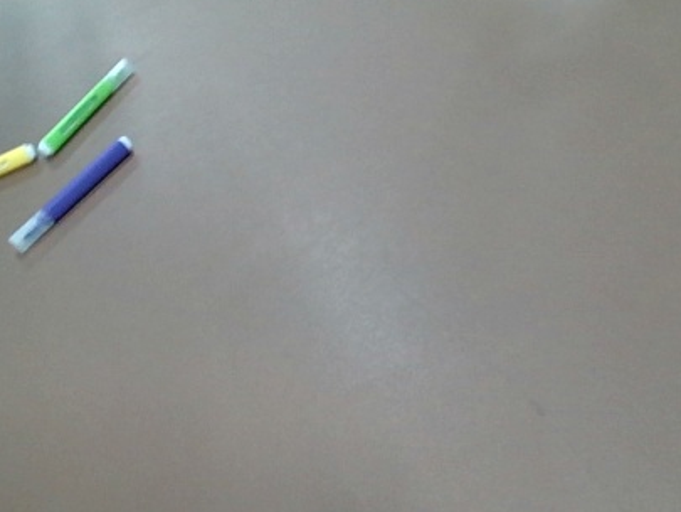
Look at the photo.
Input: What's the difference between how far pixel <666, 115> is and how far pixel <236, 482> is from the camera in cm?
Output: 10.3 centimetres
Input: Find the distance between pixel <231, 450> and the camera. [cm]
Output: 35.8 centimetres
Input: dist pixel <231, 450> to pixel <150, 206> in cm?
Output: 23.9 centimetres
Input: Figure out the depth difference between pixel <152, 117> and the closer pixel <150, 206>
[cm]
Output: 8.7 centimetres
Input: I need the actual distance from pixel <666, 115> to pixel <439, 388>, not the on-screen one. [cm]
Output: 25.4 centimetres
Input: Camera distance of pixel <439, 388> in cm?
Output: 35.2 centimetres
Input: How far is pixel <163, 243> from me, looking through this camera in cm?
Output: 48.9 centimetres
Input: Measure pixel <163, 243> to pixel <236, 482>, straight line. [cm]
Output: 21.0 centimetres
